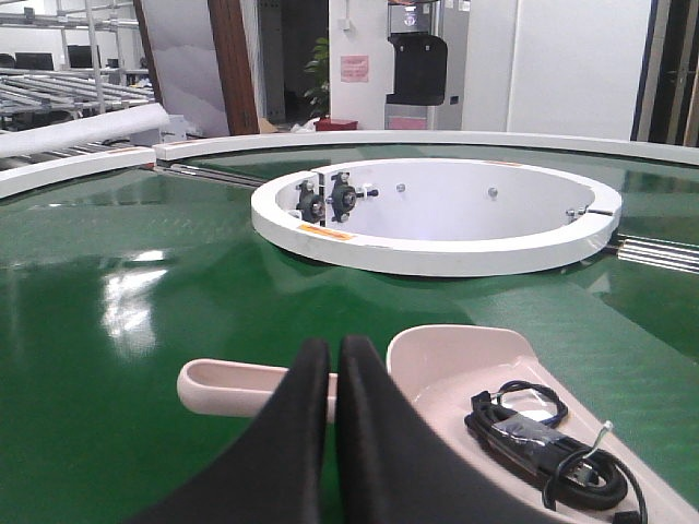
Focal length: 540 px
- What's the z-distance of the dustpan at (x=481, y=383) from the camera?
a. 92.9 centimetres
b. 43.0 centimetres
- b.
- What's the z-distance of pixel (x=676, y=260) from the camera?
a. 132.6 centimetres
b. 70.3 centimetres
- b.
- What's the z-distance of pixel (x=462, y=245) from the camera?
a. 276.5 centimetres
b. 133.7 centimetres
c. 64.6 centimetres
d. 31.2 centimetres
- c.
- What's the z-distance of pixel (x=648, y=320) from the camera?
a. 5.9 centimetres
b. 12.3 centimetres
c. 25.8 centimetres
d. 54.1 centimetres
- d.
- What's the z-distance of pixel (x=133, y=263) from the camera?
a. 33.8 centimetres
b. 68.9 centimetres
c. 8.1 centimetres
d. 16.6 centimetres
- b.
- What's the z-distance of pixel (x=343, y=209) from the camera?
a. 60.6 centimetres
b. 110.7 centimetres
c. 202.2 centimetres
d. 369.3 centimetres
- b.
